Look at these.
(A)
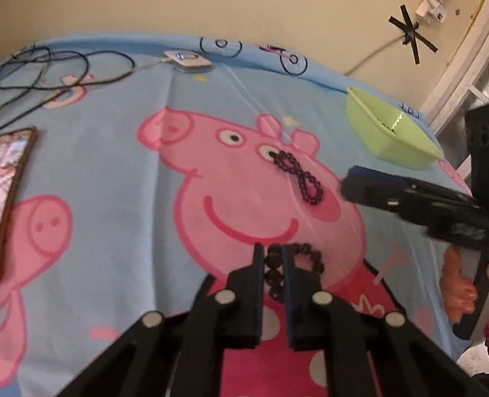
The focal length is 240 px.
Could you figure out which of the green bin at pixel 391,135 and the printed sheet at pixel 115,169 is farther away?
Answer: the green bin
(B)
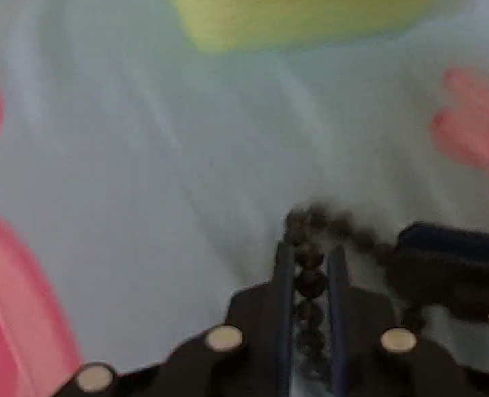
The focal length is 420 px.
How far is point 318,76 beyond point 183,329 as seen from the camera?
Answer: 2.5 inches
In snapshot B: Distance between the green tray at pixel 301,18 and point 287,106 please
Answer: 1.6 inches
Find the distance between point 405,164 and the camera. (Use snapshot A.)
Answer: 12.8 inches
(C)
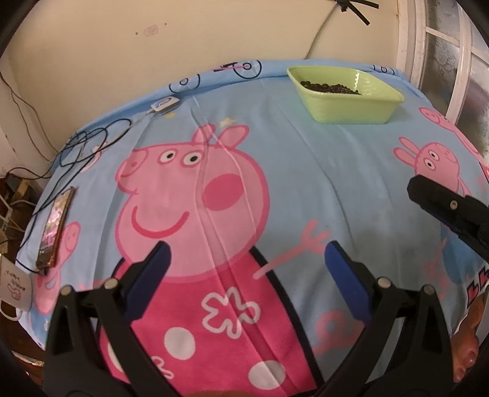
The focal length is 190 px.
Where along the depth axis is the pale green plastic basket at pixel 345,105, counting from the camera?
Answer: 8.0 inches
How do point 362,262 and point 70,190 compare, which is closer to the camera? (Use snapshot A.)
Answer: point 70,190
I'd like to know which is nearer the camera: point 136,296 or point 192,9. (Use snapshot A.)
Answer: point 136,296
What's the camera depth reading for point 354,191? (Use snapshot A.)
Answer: 5.7 inches
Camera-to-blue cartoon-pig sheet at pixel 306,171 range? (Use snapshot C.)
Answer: 7.5 inches
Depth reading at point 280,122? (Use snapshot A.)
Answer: 11.7 inches
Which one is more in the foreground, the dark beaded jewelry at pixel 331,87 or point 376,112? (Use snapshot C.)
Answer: point 376,112
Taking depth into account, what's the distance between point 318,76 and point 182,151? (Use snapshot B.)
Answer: 3.1 inches
